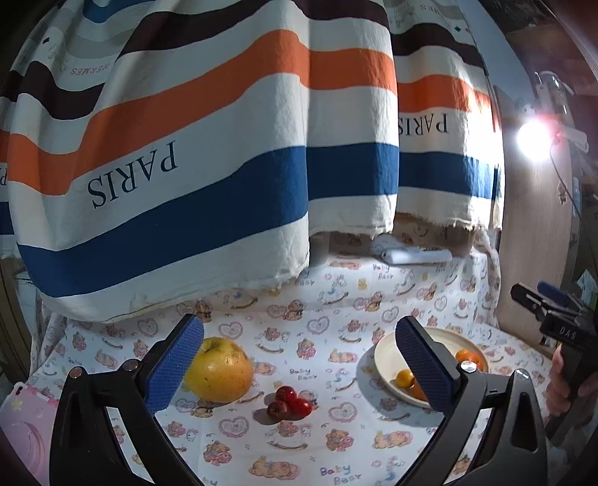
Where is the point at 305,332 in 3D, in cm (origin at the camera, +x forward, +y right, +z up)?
(33.7, 1.2, -12.8)

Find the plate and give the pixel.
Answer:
(389,351)

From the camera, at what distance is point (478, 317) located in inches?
16.25

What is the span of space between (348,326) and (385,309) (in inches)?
2.82

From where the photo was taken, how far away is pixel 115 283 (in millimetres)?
204

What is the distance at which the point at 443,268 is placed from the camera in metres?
0.37

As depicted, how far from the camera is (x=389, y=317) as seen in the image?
1.202 ft

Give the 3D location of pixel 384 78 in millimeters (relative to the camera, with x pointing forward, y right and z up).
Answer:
(219, 111, 220)

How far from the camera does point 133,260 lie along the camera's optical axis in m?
0.21

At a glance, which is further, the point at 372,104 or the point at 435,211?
the point at 435,211

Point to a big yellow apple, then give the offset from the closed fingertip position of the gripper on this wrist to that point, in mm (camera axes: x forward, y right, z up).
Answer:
(218, 370), offset (88, -88, -99)

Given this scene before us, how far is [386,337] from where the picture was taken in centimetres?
34.2

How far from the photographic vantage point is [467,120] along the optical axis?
0.25 metres

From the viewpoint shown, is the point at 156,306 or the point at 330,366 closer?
the point at 156,306

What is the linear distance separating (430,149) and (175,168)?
365mm

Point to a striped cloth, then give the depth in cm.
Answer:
[224,150], 20.2 cm

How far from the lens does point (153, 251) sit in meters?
0.21

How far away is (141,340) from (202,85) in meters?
0.36

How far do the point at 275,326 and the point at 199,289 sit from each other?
0.462ft

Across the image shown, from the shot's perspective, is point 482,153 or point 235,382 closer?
point 235,382
